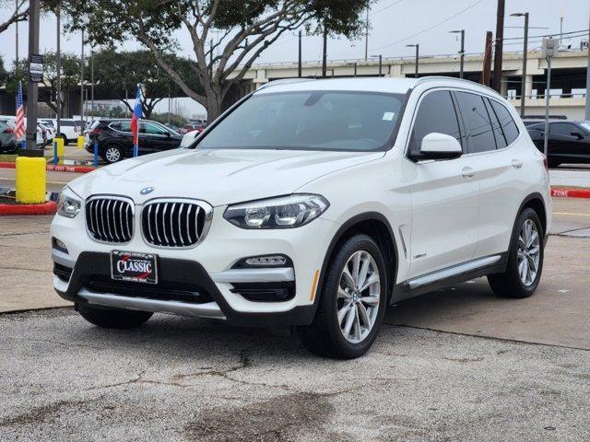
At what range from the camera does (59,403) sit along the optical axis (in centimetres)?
468

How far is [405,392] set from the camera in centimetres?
500

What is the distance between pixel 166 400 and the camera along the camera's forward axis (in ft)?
15.6

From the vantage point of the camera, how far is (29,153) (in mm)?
15094

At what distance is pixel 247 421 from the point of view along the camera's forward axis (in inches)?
175

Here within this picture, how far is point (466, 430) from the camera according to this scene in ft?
14.3

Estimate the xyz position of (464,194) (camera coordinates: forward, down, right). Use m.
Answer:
(6.94, -0.19, 1.23)

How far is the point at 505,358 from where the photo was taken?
5855 millimetres

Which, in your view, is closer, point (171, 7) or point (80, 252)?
point (80, 252)

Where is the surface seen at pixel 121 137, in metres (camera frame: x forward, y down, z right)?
(32.78, -2.86, -5.95)

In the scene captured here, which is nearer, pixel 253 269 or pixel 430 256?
pixel 253 269

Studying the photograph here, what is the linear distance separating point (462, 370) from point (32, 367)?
8.03ft

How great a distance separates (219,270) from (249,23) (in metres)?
35.9

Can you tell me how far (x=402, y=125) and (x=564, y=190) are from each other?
48.5ft

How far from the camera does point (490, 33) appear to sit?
171 feet

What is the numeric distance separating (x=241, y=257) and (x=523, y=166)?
11.6ft

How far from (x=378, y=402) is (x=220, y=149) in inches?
100.0

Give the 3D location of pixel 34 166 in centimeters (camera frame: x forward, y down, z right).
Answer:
(1481, -85, -403)

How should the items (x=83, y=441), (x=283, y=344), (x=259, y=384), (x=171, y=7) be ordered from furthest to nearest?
(x=171, y=7)
(x=283, y=344)
(x=259, y=384)
(x=83, y=441)

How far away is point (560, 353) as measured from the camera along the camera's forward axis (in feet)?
19.7

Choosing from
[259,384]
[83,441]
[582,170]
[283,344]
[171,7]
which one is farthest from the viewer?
[171,7]

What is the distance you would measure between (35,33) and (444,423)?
45.0ft

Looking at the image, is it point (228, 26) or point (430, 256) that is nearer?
point (430, 256)
